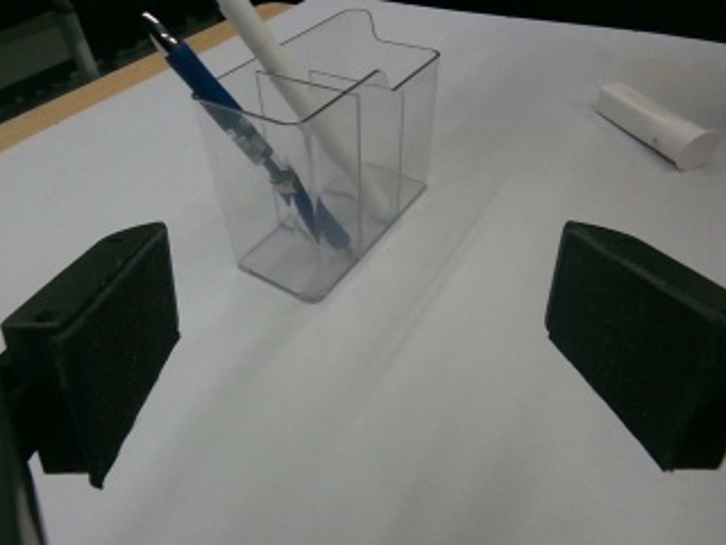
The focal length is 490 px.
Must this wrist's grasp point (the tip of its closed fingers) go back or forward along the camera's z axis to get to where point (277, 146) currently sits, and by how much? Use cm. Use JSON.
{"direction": "forward", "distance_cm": 8.6}

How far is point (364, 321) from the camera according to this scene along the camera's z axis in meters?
0.246

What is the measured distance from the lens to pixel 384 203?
0.901 ft

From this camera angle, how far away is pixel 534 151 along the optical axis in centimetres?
35.4

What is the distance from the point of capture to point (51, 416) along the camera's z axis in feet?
0.219

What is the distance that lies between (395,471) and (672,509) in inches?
3.87

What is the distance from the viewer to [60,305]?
0.223 feet

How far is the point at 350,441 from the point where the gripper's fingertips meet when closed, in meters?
0.107

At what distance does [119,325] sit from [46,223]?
28.7cm

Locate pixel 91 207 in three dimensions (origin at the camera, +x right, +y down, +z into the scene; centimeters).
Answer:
(-18.3, -4.4, 31.7)

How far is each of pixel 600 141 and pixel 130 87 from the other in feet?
1.354

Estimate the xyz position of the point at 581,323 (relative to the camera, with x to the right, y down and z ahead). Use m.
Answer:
(0.039, 0.009, 0.090)

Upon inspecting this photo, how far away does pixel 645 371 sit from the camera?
3.06 inches

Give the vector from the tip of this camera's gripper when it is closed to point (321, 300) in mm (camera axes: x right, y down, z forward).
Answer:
(-24, 8, 142)

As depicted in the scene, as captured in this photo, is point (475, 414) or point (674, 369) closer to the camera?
point (674, 369)

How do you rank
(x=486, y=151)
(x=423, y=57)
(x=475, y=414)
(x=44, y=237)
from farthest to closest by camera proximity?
(x=486, y=151) → (x=44, y=237) → (x=423, y=57) → (x=475, y=414)

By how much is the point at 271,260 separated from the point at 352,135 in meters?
0.076

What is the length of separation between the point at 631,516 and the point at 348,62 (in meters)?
0.260

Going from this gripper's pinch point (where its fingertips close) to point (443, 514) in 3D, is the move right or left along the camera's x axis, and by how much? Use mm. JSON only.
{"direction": "right", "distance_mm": 27}

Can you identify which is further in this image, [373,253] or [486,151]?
[486,151]

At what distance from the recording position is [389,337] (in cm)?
23.9

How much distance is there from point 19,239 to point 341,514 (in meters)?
0.264

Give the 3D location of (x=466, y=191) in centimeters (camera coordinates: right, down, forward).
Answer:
(6.5, -5.2, 32.1)

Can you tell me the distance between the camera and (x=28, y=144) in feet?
1.244

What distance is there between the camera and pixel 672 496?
7.33 inches

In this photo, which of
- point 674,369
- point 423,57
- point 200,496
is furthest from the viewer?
point 423,57

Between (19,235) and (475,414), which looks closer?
(475,414)
